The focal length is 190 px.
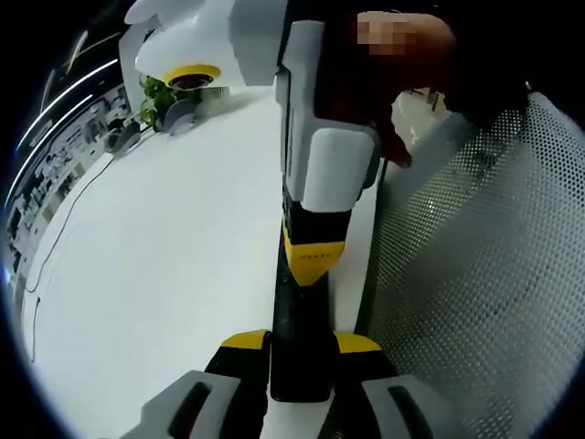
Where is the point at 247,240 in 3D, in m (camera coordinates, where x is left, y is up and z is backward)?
(0.050, -0.005, -0.173)

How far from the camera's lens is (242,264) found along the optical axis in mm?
158

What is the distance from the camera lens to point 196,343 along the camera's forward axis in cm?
11.5

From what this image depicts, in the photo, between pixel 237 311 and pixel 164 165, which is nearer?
pixel 237 311

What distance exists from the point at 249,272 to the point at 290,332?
0.220ft

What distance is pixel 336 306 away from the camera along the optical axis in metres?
0.14

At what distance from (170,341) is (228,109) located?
0.58m

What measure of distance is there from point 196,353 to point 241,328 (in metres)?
0.04

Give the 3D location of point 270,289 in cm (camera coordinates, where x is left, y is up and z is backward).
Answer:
(2.5, -4.2, -14.5)

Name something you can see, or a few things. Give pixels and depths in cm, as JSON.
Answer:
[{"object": "white table", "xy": [164, 265], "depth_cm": 15.5}, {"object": "black remote control", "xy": [298, 315], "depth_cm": 11.1}]

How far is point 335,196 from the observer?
0.06 meters

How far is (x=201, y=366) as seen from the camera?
105mm

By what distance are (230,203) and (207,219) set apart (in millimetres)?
32

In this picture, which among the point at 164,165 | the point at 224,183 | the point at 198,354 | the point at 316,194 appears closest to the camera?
the point at 316,194

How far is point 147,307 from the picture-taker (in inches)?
5.02

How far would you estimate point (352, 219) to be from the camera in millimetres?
187

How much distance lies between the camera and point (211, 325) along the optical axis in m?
0.13

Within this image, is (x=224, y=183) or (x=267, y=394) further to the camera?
(x=224, y=183)
